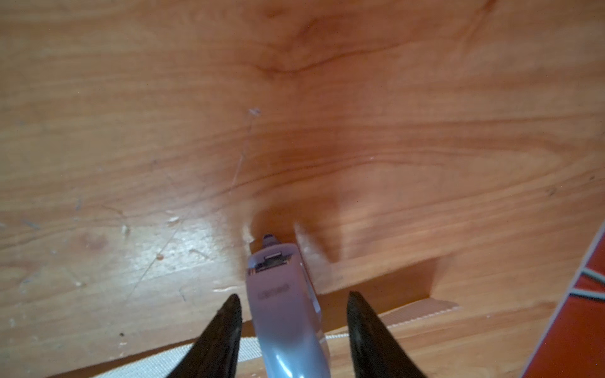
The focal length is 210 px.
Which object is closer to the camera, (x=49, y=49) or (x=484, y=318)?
(x=49, y=49)

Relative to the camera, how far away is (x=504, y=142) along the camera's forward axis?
0.313 ft

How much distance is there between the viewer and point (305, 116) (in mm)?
80

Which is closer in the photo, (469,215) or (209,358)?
(209,358)

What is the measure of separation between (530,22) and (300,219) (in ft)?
0.365

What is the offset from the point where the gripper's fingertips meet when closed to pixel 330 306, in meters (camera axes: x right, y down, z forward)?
(0.021, 0.017, 0.028)

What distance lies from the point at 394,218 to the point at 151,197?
108mm

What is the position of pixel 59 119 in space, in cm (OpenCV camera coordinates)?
(-7.8, -2.0, 7.0)

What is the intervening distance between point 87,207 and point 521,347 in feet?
0.989

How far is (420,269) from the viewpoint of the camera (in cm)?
12.0

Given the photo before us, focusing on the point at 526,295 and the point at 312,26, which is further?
the point at 526,295

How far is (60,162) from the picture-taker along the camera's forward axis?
7.5 centimetres

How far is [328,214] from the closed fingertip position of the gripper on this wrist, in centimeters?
4.0

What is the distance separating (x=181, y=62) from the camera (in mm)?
68

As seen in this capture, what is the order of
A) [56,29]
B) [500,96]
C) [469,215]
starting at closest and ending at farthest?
[56,29] → [500,96] → [469,215]

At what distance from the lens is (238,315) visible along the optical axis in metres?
0.087

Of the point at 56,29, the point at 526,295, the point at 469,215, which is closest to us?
the point at 56,29

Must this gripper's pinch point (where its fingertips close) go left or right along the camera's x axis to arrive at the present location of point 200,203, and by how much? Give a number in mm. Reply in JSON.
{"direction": "left", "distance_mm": 38}

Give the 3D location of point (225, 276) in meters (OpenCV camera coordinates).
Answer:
(-0.034, 0.043, 0.104)

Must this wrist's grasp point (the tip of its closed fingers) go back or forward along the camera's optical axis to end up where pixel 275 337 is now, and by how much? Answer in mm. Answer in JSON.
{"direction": "back", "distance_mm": 18}

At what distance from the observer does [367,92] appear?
0.079 metres

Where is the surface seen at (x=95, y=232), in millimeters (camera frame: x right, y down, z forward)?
(-82, 19, 87)

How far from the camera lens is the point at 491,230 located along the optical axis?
116 mm

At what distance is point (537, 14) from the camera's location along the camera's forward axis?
0.251 ft

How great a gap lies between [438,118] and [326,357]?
4.00 inches

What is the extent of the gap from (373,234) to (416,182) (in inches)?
1.21

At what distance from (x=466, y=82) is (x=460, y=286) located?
0.113 metres
